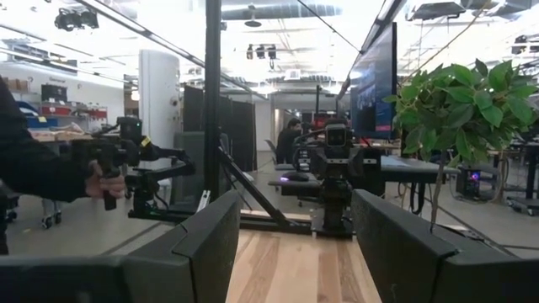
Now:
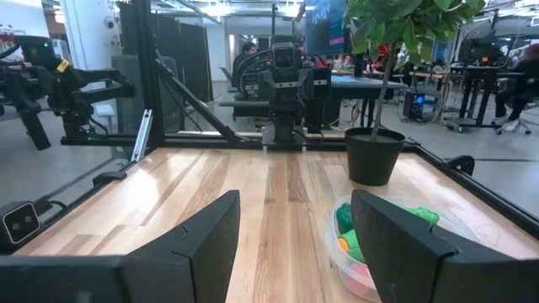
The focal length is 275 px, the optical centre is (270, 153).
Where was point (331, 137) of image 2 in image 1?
hidden
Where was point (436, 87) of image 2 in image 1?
[493, 164]
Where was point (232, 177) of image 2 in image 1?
[283, 265]
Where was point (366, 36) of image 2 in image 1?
[418, 139]
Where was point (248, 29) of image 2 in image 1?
[292, 104]
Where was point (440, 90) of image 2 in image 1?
[497, 167]
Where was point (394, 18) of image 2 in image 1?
[445, 127]
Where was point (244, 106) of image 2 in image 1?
[293, 186]
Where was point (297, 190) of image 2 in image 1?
[351, 287]
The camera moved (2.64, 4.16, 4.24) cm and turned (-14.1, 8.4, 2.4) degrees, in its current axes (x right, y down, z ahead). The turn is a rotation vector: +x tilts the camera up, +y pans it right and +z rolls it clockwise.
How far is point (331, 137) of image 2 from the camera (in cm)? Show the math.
Same point in image 1: hidden, so can't triangulate
Depth ≈ 82.5 cm
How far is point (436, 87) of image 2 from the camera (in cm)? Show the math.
Same point in image 1: (493, 164)
Lens distortion: small
With the camera's turn undone = (493, 164) rotated by (14.1, -8.4, -2.4) degrees = (436, 90)
Disparity in y = 90 - 87 = 3 px, too small to triangulate
Depth ≈ 493.9 cm
